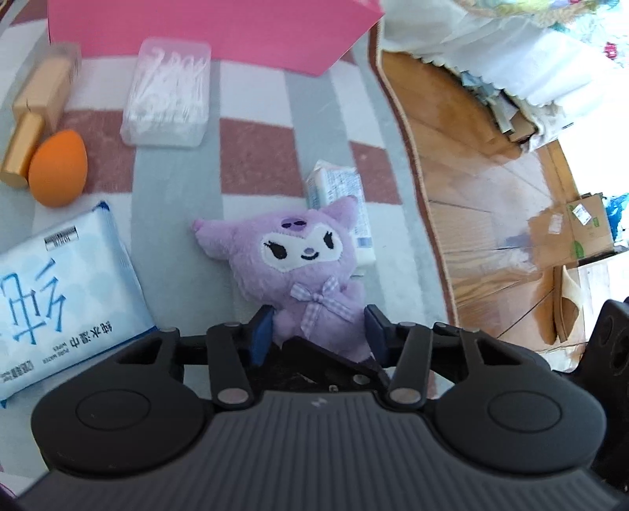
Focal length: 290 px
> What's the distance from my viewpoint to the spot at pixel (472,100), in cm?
63.6 cm.
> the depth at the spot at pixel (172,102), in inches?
6.4 in.
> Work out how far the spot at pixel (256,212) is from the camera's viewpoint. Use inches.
8.2 in.
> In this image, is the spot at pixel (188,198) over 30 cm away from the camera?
No.
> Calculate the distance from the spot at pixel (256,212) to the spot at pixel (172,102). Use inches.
4.0 in.
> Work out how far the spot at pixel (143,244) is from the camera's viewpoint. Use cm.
15.7 cm.
